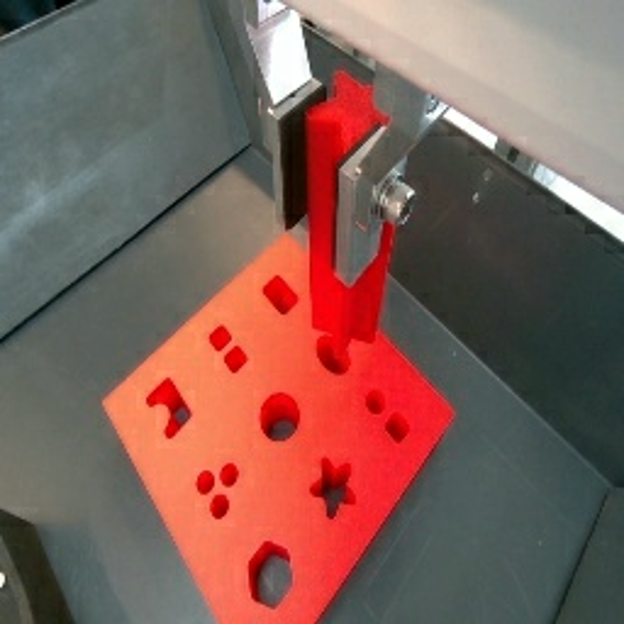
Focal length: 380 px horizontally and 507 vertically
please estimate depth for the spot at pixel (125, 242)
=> Approx. 49.2 centimeters.
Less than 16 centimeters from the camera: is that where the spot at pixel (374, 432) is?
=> No.
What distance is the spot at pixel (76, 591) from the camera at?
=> Approx. 32.7 centimeters.
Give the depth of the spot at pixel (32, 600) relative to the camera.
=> Approx. 28.1 centimeters.
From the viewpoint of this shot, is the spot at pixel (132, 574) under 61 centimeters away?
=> Yes.
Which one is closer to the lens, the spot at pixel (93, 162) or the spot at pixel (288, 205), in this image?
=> The spot at pixel (288, 205).
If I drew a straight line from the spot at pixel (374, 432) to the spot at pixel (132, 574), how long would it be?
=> Approx. 23.2 centimeters.
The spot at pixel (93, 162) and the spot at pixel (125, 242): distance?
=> Approx. 8.0 centimeters.
